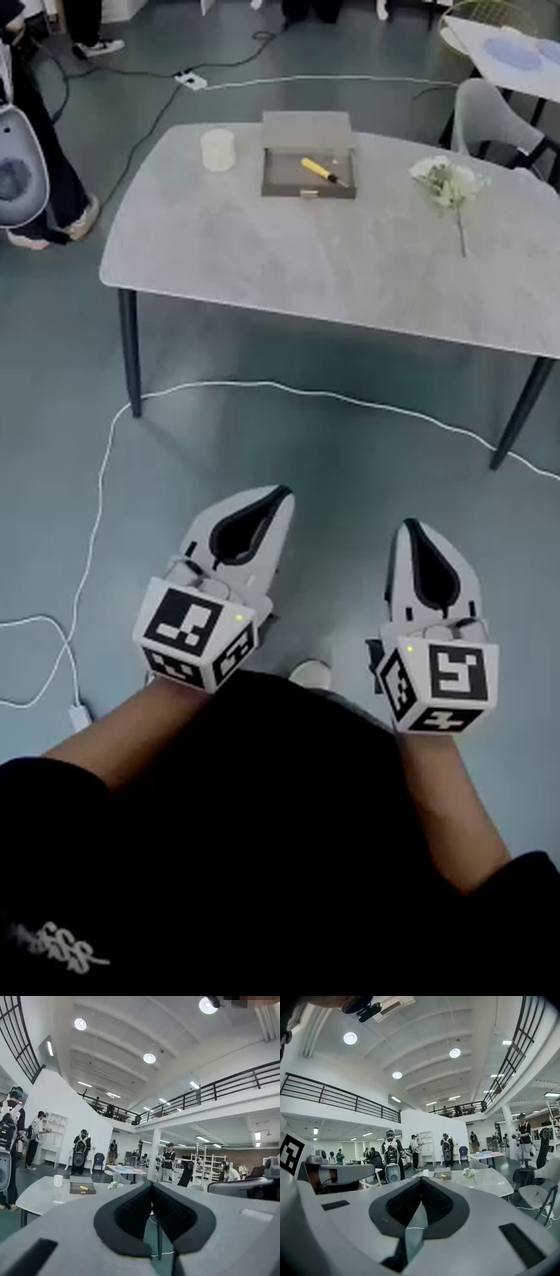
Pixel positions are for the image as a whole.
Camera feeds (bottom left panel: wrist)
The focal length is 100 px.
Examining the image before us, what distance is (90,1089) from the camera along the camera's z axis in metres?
7.88

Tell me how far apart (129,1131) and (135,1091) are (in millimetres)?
3765

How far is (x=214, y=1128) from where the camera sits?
3769mm

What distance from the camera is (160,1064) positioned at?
5145 mm

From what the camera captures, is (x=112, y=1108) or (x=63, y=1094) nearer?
(x=63, y=1094)

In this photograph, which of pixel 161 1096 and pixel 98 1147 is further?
pixel 161 1096

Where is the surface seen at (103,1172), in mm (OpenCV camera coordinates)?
(-1599, 1552, 4170)

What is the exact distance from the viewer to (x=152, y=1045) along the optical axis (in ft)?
12.55

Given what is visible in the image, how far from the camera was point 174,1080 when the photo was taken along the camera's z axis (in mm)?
4828

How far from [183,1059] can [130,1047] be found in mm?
2861

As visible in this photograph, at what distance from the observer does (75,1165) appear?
125.09 inches

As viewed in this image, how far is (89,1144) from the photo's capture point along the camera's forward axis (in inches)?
135.63

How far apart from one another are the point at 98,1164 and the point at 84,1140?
4.074ft

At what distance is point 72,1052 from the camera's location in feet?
14.96

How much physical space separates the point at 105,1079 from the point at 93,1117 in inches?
178.75

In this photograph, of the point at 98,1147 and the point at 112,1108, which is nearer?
the point at 98,1147

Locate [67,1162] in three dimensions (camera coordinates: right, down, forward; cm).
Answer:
(-271.8, 99.2, 333.8)
